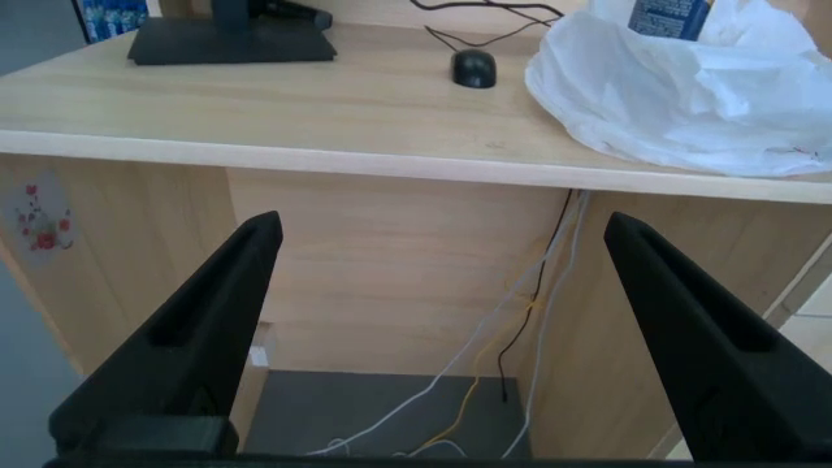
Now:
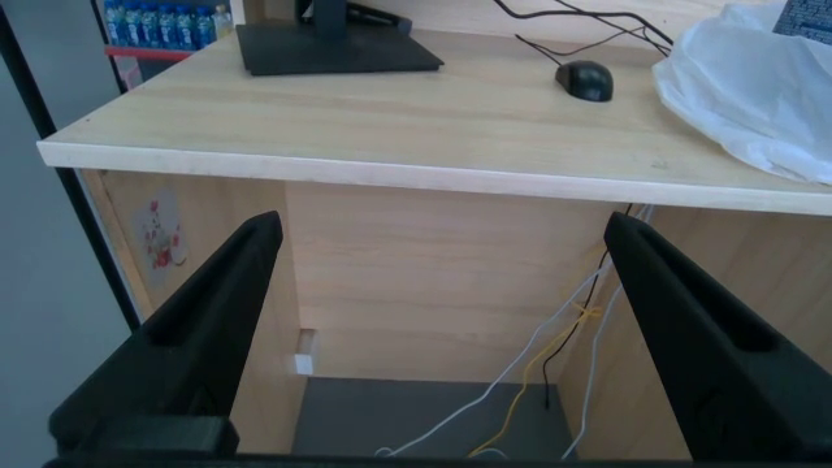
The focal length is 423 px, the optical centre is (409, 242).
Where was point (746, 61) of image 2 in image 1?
[587, 46]
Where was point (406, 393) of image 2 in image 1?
[361, 384]
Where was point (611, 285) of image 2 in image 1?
[555, 276]
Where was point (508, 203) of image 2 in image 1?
[446, 195]
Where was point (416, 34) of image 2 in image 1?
[331, 28]
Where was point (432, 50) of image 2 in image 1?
[332, 41]
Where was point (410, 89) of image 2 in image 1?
[290, 77]
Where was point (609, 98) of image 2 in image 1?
[490, 84]
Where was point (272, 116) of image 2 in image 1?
[137, 101]
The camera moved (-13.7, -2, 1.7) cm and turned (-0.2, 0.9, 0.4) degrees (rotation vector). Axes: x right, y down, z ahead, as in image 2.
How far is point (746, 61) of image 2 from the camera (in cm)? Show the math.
In image 1: (587, 46)
Lens distortion: too large to triangulate
Depth ≈ 34.7 cm
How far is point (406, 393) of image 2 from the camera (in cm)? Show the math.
In image 1: (361, 384)
Lens distortion: small
Without the rotation = (361, 384) rotated by (0.2, -0.9, -0.4) degrees = (355, 383)
Parallax in x = 355 − 406 = -51 px
Pixels from centre = 355 − 409 = -54 px
Depth = (focal length × move right − pixels from centre × move ahead) / parallax = (423 × (-13.7) − (-54) × 1.7) / (-51) = (-5795.1 − (-91.8)) / (-51) = -5703.3 / (-51) = 111.8 cm
